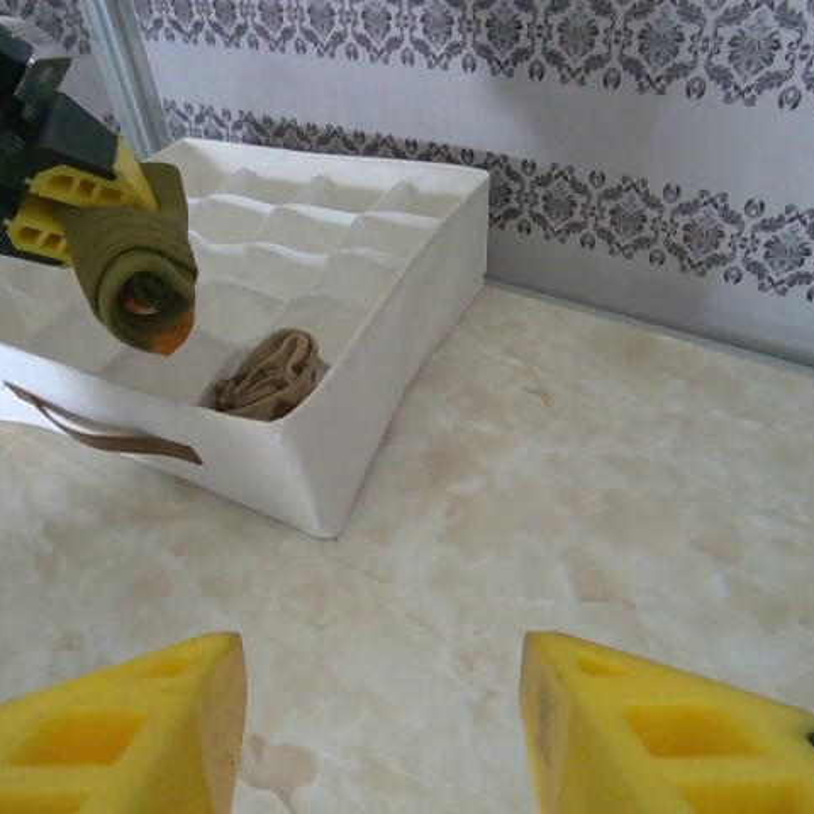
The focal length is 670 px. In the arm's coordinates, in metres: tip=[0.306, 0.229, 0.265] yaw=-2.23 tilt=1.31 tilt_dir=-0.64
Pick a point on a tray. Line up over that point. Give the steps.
Tray: at (343, 457)
Spot straight below the gripper: below the image
Gap right in the image: about -0.039 m
Gap up in the image: about 0.243 m
Image right, in the arm's axes = (cos(yaw), sin(yaw)) = (cos(-2.23), sin(-2.23)) = (-0.612, -0.790)
Image up, in the arm's axes = (-sin(yaw), cos(yaw)) = (0.790, -0.612)
Move = gap right * image right + gap up * image up = -0.039 * (-0.612, -0.790) + 0.243 * (0.790, -0.612) = (0.216, -0.118) m
Target = tip + move = (0.306, 0.229) + (0.216, -0.118) = (0.522, 0.111) m
Distance to move = sqrt(0.216^2 + (-0.118)^2) = 0.246 m
Already lined up (within 0.02 m)? 0.246 >= 0.02, so no
